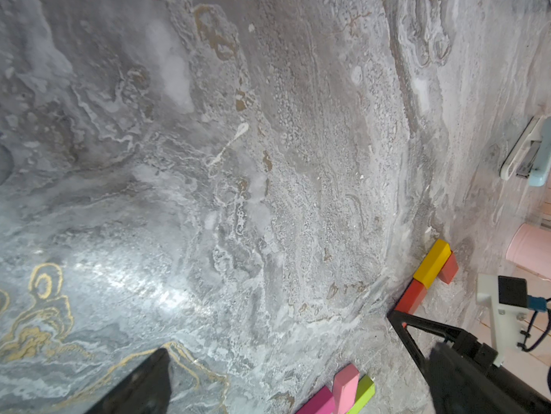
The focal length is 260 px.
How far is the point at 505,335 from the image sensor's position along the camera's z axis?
0.25 meters

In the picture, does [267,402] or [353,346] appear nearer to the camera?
[267,402]

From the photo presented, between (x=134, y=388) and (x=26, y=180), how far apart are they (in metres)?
0.08

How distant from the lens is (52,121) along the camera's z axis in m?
0.10

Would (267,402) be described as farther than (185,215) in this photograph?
Yes

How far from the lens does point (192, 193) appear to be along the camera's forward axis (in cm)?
13.9

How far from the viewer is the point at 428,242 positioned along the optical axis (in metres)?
0.31

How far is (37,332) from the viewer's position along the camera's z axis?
126 mm

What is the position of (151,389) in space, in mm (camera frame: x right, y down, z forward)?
(-37, 51, 82)

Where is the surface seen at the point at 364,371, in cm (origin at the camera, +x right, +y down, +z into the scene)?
(11.9, 20.5, 33.6)

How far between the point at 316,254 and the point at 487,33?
0.25 metres

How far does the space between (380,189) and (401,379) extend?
1.280 feet

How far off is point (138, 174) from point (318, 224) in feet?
0.40

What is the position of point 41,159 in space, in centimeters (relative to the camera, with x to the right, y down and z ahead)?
(-8.7, -1.7, 10.7)

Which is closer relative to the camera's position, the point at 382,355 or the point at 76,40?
the point at 76,40

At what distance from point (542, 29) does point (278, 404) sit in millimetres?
487

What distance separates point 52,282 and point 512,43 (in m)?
0.42

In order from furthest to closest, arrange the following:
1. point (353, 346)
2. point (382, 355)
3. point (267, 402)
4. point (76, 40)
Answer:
1. point (382, 355)
2. point (353, 346)
3. point (267, 402)
4. point (76, 40)

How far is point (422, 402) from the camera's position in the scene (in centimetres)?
59.1

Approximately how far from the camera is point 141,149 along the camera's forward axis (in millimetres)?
121

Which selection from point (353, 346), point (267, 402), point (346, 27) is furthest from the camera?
point (353, 346)

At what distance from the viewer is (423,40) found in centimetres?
18.6

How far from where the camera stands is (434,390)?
87 millimetres
